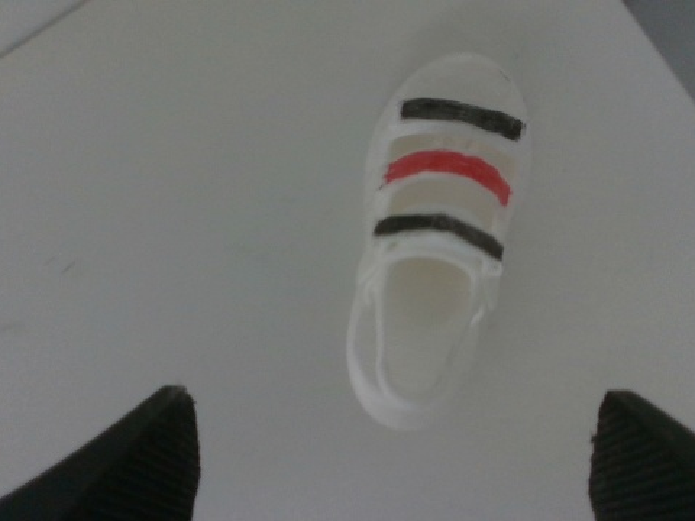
Q1. Which is at less depth: the shoe at x=433, y=248 or the spot at pixel x=582, y=358?
A1. The shoe at x=433, y=248.

Q2. I'd like the distance from the camera to the spot at pixel x=351, y=453.
A2. 0.241 metres.

Q3. In this picture, how far from the camera is the spot at pixel x=78, y=291?
A3. 0.254 metres.

Q4. Ranking the spot at pixel x=135, y=497 and the spot at pixel x=186, y=233 by distance from the camera, which comes out farther?
A4. The spot at pixel x=186, y=233.

Q5. What's the camera depth reading for the spot at pixel x=487, y=339?
A5. 0.242 metres.

Q6. How far away does the spot at pixel x=141, y=190 sit from the point where this was shot?
A6. 0.256 metres.

Q7. What distance is there between the spot at pixel x=351, y=453 and the shoe at x=433, y=248?
A7. 0.090 metres.

